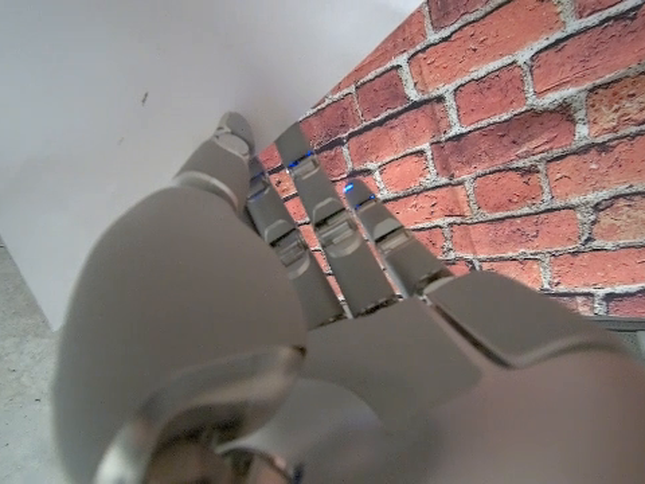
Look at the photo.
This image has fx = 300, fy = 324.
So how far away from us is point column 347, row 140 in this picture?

approx. 60.0cm

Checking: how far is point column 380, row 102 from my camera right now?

approx. 54.2cm

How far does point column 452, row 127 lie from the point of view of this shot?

approx. 50.7cm

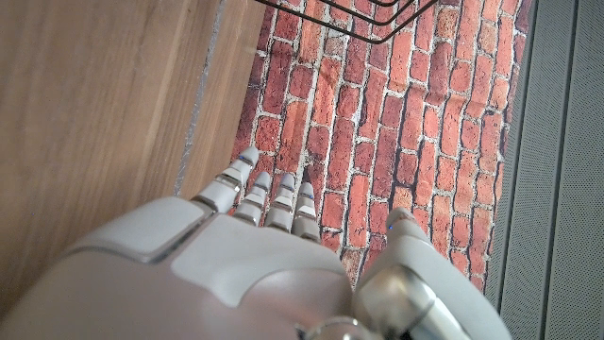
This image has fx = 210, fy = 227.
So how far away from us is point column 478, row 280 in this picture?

approx. 63.3cm

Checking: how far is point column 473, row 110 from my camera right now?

approx. 65.4cm

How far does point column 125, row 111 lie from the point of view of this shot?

approx. 15.7cm

